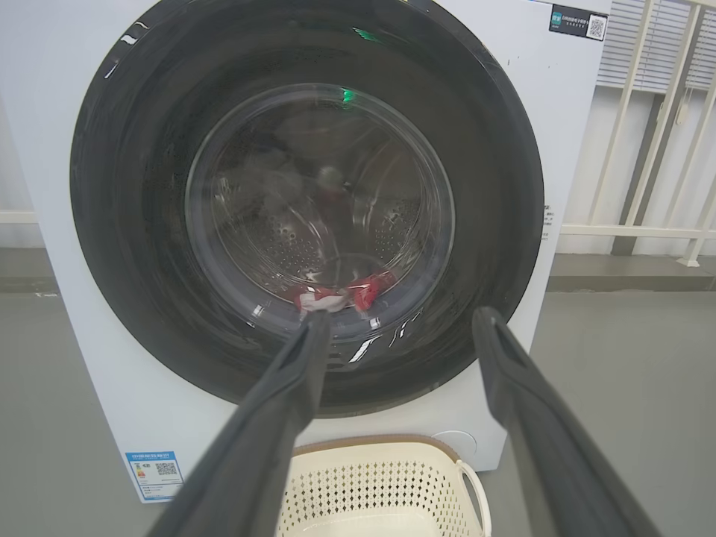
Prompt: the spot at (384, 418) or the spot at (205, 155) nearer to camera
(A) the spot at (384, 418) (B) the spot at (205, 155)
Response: B

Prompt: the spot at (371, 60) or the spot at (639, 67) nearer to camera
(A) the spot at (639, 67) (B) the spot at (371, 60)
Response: B

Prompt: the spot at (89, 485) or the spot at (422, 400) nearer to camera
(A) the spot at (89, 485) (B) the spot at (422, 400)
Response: B

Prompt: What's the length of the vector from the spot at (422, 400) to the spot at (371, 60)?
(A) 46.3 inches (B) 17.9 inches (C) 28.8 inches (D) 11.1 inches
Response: B

